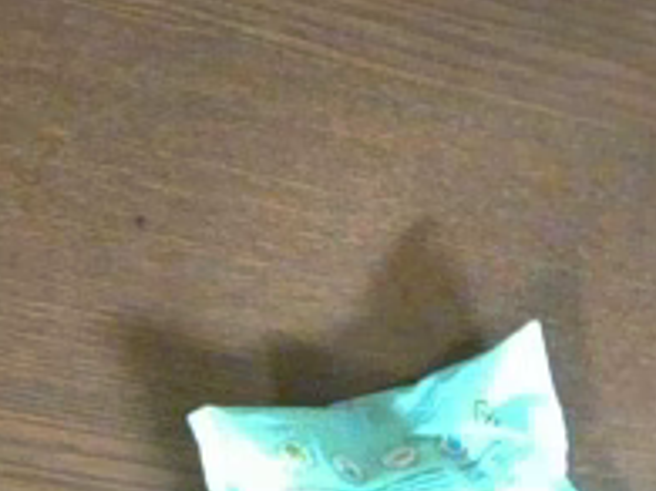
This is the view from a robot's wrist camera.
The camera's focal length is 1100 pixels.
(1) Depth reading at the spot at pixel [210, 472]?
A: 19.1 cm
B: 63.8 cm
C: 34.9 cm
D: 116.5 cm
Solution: C
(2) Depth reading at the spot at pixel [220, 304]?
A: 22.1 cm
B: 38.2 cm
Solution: B
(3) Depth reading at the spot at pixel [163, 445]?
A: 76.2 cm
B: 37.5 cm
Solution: B
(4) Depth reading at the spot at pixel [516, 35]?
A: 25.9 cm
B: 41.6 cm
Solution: B
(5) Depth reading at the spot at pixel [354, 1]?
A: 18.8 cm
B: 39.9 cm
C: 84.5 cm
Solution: B
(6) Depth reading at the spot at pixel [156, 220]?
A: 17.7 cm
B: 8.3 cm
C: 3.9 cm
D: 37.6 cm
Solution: D
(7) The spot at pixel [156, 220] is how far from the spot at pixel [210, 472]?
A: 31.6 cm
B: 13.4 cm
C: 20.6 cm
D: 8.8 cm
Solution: D
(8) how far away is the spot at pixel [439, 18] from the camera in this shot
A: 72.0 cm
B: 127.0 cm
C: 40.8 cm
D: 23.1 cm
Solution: C
